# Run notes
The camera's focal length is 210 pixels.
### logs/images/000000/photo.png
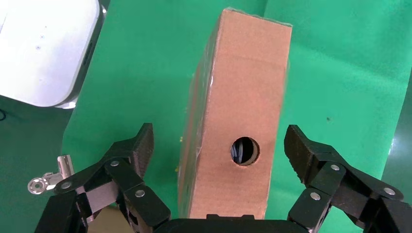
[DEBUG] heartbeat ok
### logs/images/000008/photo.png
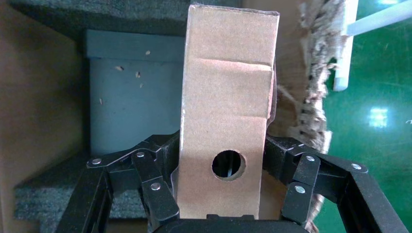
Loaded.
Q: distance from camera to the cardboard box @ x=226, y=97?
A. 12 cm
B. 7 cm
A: A.
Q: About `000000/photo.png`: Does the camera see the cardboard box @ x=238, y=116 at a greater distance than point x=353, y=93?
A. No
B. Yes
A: A.
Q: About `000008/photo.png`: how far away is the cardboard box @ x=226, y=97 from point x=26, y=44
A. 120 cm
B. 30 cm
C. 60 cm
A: B.
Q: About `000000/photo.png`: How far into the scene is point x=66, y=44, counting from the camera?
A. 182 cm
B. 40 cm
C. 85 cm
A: B.
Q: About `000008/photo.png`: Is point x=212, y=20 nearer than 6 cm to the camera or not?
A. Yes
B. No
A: B.
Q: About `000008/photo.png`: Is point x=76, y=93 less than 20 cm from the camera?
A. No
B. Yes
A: A.
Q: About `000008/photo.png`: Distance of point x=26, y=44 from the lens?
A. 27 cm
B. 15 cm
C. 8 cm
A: A.
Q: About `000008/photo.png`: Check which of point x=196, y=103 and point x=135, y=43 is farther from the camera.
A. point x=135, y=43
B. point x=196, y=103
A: A.
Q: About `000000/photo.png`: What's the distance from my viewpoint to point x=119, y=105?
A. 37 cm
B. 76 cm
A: A.
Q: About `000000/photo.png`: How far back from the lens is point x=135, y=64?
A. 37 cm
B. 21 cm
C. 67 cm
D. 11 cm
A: A.
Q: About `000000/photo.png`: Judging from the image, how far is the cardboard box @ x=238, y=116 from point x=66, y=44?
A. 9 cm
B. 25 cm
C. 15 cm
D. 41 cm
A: D.
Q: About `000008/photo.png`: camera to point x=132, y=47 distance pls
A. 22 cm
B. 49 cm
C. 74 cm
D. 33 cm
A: D.
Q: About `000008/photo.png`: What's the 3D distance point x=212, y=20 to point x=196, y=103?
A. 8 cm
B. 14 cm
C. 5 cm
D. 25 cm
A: C.
